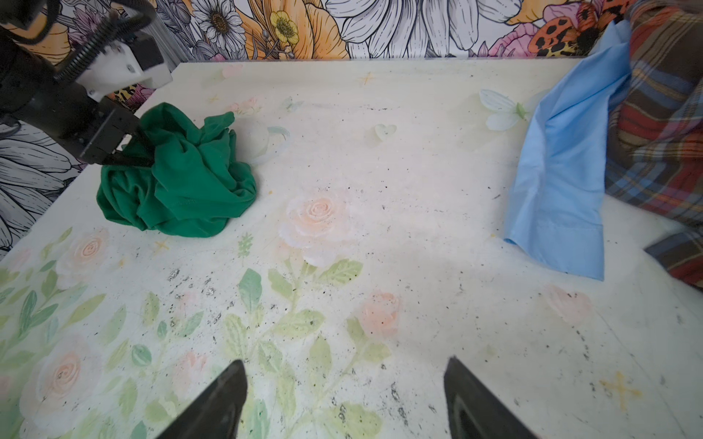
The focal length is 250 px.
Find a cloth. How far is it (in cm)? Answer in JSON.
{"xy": [179, 197], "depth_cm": 31.5}
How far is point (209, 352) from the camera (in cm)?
28.1
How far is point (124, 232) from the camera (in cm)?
39.7
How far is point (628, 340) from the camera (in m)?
0.212
